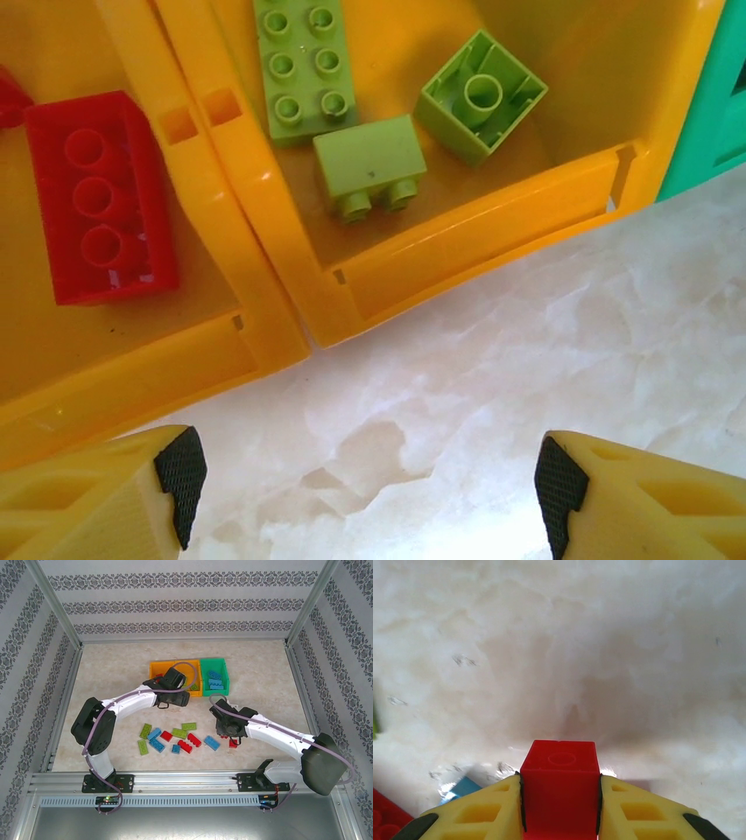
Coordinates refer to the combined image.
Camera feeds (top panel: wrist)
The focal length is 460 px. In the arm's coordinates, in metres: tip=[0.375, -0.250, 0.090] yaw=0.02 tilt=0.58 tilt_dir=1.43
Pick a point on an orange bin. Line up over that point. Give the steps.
Orange bin: at (118, 373)
Where the gripper would land: (347, 401)
Error right in the picture ≈ -0.063 m
Error up in the picture ≈ 0.013 m
Picture right, in the arm's axes = (cos(yaw), sin(yaw)) = (cos(0.02), sin(0.02)) = (1.000, 0.020)
Picture up, in the arm's axes = (-sin(yaw), cos(yaw)) = (-0.020, 1.000)
Move = error right * picture right + error up * picture up = -0.063 * (1.000, 0.020) + 0.013 * (-0.020, 1.000) = (-0.063, 0.012) m
Target = tip + move = (0.375, -0.250) + (-0.063, 0.012) = (0.312, -0.238) m
Distance to move = sqrt((-0.063)^2 + 0.012^2) = 0.064 m
Already lined up (within 0.02 m)? 0.064 >= 0.02, so no
